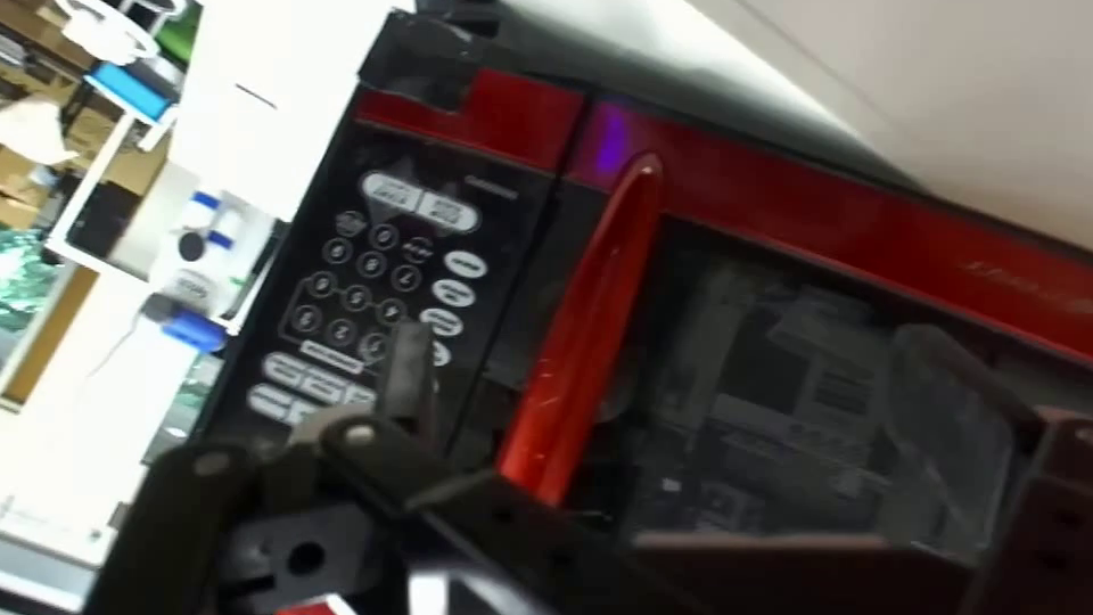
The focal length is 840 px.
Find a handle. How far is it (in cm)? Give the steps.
Location: (585, 328)
Opposite edges: (555, 311), (623, 338)
Span in the image = sqrt((623 - 555)^2 + (338 - 311)^2) = 73 px
True span: about 2.7 cm
Distance from the camera = focal length * true span / span in the image = 840 * 2.7 / 73 = 31.1 cm
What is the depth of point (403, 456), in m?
0.110
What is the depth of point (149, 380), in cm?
338.5
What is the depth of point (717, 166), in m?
0.349
